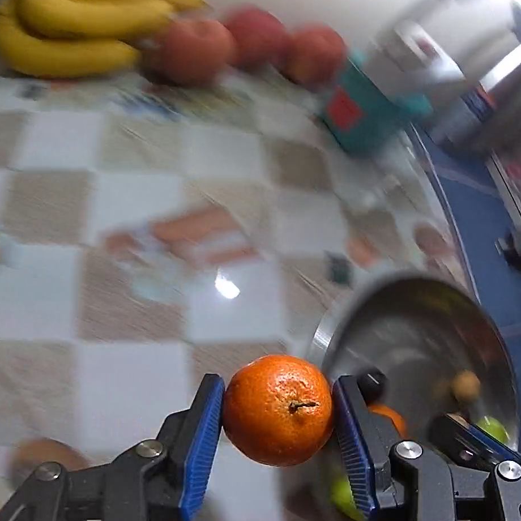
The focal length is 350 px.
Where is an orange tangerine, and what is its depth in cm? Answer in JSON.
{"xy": [277, 410], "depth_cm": 10.2}
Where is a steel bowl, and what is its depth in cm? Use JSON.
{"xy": [324, 341], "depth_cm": 20.2}
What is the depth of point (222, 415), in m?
0.110
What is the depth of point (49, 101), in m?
0.215
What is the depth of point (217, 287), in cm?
22.1
